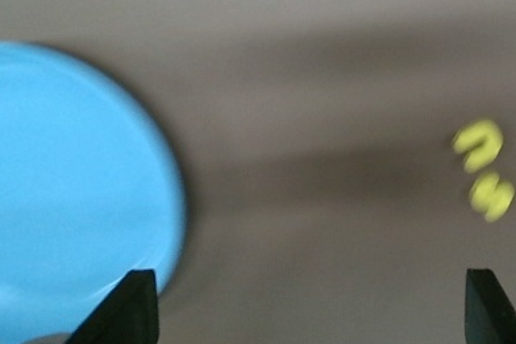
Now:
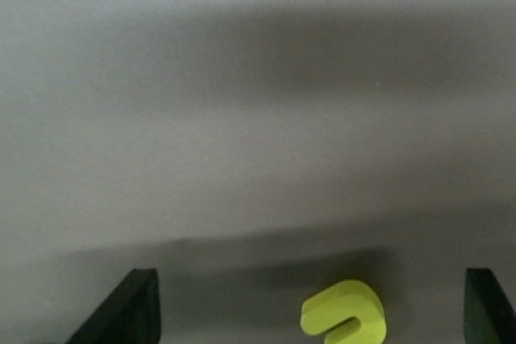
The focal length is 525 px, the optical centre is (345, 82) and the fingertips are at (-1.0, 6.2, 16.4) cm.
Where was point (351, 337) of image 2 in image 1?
[483, 151]
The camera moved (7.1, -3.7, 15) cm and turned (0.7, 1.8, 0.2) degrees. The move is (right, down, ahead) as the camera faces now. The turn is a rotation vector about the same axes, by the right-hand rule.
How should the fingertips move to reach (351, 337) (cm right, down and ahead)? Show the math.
Same point in image 1: (483, 151)
Lens distortion: small
Corrected for the turn = (483, 151) rotated by (-0.7, -1.8, -0.2) degrees = (466, 157)
Parallax in y = 157 - 337 = -180 px
Pixels from centre = 157 - 82 = 75 px
Depth = (focal length * move down - pixels from centre * move ahead) / parallax = (525 * (-3.7) - 75 * 15) / (-180) = (-1942.5 - 1125) / (-180) = -3067.5 / (-180) = 17.0 cm
Right of the camera = (x - centre x) * depth / focal length = (351 - 345) * 17.0 / 525 = 0.2 cm
Down from the camera = (y - centre y) * depth / focal length = (337 - 82) * 17.0 / 525 = 8.3 cm
Offset = (right, down, depth) - fingertips = (0.2, 8.3, 17.0) - (-1.0, 6.2, 16.4) = (1.2, 2.1, 0.6) cm
Would the fingertips close on that exact spot? no
